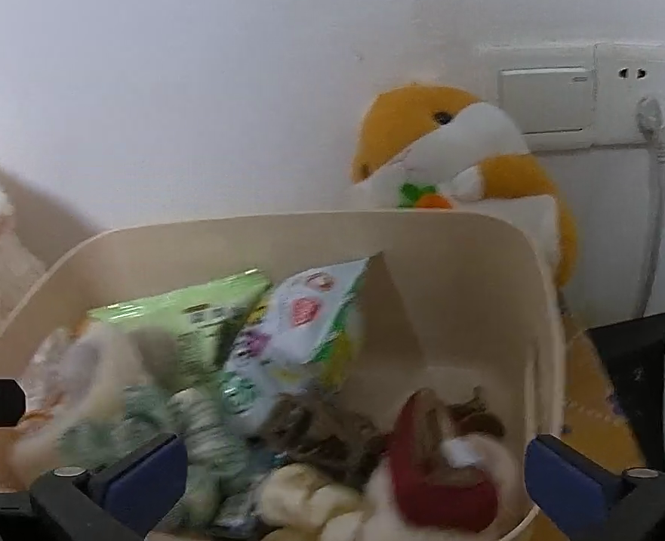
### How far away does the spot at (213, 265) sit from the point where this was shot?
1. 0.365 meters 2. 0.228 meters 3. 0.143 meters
1.

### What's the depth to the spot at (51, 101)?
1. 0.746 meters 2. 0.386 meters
2.

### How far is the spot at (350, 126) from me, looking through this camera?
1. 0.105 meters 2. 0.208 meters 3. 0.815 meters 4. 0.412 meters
4.

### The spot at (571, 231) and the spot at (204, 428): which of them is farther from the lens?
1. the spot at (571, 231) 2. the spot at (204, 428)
1.

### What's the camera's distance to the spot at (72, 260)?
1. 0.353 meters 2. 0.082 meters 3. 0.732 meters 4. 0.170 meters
1.

